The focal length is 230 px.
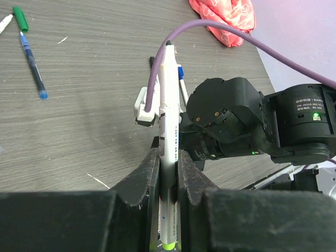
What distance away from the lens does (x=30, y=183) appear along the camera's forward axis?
31.0 centimetres

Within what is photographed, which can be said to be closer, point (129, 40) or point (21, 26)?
point (21, 26)

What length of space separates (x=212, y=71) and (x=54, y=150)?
1.487ft

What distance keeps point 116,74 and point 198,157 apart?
0.797 feet

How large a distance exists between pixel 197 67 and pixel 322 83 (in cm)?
38.0

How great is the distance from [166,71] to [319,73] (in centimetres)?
79.7

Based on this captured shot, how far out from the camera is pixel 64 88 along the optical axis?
0.381 m

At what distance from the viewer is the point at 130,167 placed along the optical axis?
398 millimetres

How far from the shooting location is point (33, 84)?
35.6 centimetres

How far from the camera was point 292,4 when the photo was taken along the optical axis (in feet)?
2.463

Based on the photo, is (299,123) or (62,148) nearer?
(299,123)

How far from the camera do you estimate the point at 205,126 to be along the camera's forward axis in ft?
0.750

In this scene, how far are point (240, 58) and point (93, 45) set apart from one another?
0.484 meters

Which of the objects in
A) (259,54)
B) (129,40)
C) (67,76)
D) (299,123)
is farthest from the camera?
(259,54)

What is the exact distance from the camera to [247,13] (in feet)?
2.323

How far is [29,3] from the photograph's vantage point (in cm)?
39.9

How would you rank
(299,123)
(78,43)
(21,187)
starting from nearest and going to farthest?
1. (299,123)
2. (21,187)
3. (78,43)

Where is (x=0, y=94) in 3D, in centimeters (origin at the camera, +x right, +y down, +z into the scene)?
(-24.2, -4.6, 32.6)

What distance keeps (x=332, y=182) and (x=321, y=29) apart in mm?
516

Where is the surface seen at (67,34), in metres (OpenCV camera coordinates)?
(-0.185, -0.170, 0.419)

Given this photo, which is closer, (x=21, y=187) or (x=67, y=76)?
(x=21, y=187)

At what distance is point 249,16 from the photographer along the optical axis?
715 millimetres

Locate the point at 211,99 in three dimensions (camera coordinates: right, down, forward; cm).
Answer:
(4.4, -2.7, 23.2)
